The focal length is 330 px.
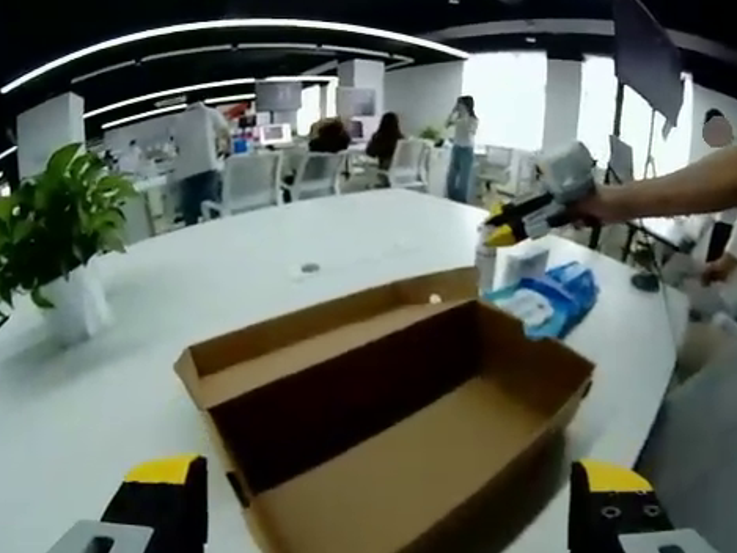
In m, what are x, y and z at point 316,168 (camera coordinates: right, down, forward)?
(-0.438, -0.902, 2.661)

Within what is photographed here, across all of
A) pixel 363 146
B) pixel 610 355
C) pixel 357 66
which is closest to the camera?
pixel 610 355

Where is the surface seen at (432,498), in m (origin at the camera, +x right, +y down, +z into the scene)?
(0.051, 0.181, 0.225)

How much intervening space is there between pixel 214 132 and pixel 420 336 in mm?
2783

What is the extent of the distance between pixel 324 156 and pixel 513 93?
3.495 m

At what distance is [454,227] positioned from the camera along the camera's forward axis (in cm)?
89.2

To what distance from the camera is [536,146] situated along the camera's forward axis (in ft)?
13.715

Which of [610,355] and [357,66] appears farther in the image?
[357,66]

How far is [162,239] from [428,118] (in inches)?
219.58

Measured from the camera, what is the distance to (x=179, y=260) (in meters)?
0.725

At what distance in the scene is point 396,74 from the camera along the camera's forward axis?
5.669 m

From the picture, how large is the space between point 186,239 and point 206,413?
81.1cm

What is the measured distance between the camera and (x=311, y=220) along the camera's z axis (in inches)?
37.30

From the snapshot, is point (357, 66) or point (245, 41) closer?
point (245, 41)

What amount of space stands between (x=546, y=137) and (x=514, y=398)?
193.69 inches

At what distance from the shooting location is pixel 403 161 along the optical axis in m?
3.025

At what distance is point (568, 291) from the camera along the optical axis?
18.74 inches

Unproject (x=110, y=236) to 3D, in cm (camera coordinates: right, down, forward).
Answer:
(-46.2, -8.4, 46.2)

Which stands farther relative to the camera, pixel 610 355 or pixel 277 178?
pixel 277 178

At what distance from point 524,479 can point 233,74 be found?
739.3cm

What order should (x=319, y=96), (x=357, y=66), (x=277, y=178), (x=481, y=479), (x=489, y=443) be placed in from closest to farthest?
(x=481, y=479)
(x=489, y=443)
(x=277, y=178)
(x=357, y=66)
(x=319, y=96)

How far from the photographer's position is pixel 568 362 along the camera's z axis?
0.262 meters

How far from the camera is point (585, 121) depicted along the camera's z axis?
350.1 centimetres
